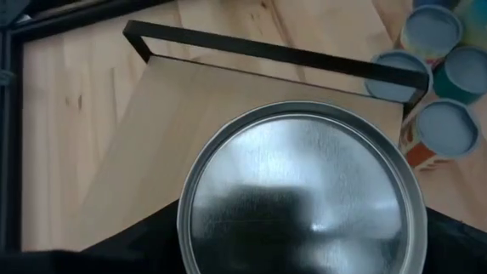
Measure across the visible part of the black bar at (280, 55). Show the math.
Physical size ≈ 19.8 cm
Endpoints: (125, 27), (427, 83)
Apparent size = √((427 - 125)² + (83 - 27)²) = 307 px
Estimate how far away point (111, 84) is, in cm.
38.8
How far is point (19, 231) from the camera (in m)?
0.329
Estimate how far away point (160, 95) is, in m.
0.206
